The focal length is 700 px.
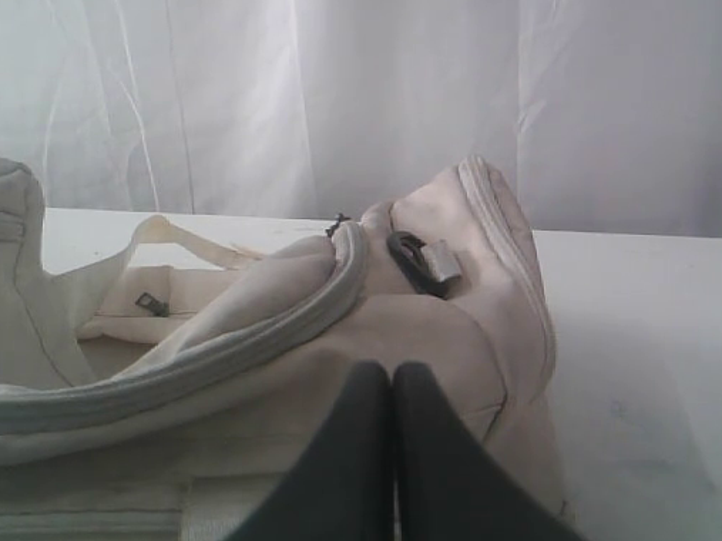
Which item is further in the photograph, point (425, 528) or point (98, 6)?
point (98, 6)

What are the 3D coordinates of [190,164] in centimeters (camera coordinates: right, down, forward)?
(-21.4, -13.3, 88.2)

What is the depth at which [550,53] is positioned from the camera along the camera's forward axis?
2.396 ft

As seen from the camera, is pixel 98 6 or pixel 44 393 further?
pixel 98 6

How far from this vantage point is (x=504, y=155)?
0.789 m

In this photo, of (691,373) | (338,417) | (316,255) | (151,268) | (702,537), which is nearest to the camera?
(338,417)

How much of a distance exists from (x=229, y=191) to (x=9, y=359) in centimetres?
47.9

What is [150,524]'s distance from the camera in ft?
0.761

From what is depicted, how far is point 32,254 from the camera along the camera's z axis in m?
0.464

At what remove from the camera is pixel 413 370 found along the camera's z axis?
0.114 metres

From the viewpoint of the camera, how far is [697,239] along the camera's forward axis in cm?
70.8

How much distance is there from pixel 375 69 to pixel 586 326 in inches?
14.85

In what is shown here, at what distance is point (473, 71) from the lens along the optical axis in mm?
753

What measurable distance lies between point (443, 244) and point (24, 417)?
0.205 metres

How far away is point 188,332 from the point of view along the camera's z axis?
0.768 ft

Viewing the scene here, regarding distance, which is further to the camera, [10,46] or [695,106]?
[10,46]

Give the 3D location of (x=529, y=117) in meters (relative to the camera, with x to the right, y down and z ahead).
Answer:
(0.185, -0.169, 0.764)

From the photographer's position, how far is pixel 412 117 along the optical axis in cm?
78.8

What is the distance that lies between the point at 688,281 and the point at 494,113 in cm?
27.3

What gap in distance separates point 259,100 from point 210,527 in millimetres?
669

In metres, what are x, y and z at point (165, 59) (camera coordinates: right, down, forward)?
(-0.231, -0.251, 0.828)

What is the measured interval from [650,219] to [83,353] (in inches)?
24.26

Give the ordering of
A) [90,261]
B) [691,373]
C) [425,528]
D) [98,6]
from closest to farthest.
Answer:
[425,528] < [691,373] < [90,261] < [98,6]
